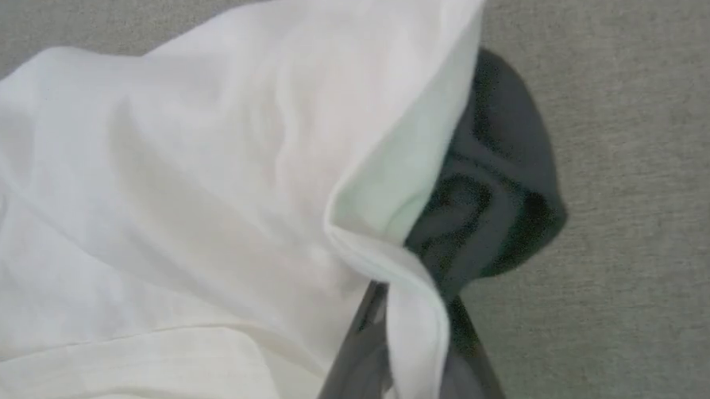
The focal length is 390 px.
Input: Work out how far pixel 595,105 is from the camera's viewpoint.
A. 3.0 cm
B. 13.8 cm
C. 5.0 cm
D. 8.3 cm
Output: B
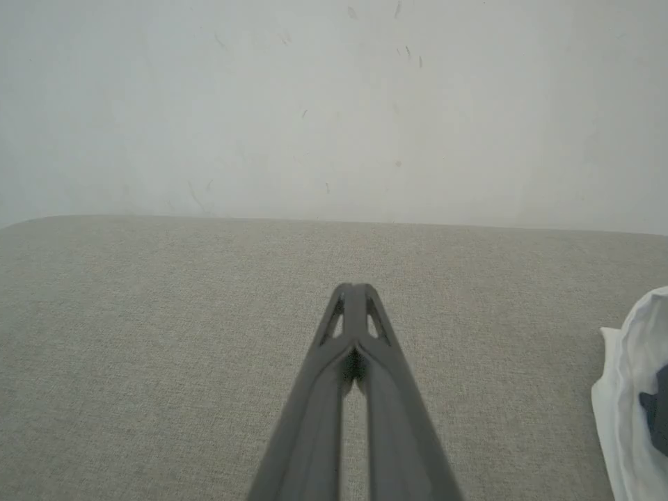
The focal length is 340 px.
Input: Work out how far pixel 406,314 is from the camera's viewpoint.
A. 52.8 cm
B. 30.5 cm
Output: B
